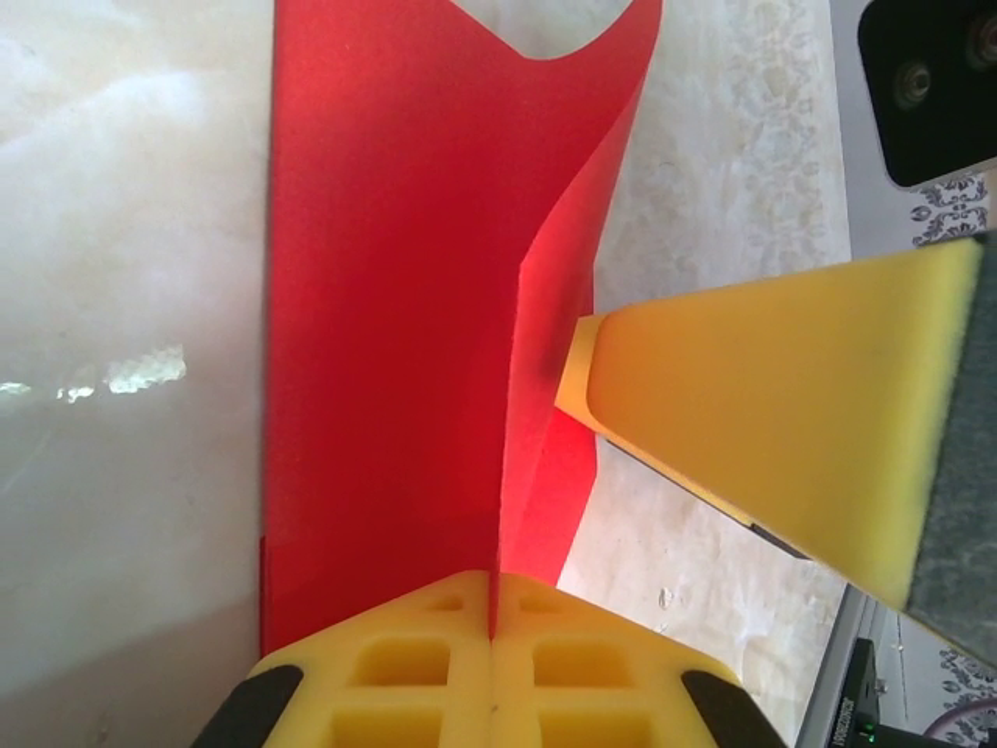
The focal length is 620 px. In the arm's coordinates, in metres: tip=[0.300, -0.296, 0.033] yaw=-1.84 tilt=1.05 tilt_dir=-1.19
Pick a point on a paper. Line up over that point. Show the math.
Paper: pixel (390, 312)
Going straight down, the gripper lands at: (419, 588)
Error right in the image: about -0.007 m
Error up in the image: about 0.046 m
Image right, in the arm's axes = (cos(yaw), sin(yaw)) = (cos(-1.84), sin(-1.84)) = (-0.266, -0.964)
Image up, in the arm's axes = (-sin(yaw), cos(yaw)) = (0.964, -0.266)
Move = error right * image right + error up * image up = -0.007 * (-0.266, -0.964) + 0.046 * (0.964, -0.266) = (0.046, -0.005) m
Target = tip + move = (0.300, -0.296) + (0.046, -0.005) = (0.346, -0.301) m
Length of the move = sqrt(0.046^2 + (-0.005)^2) = 0.046 m
Lined up already (within 0.02 m)? 0.046 >= 0.02, so no
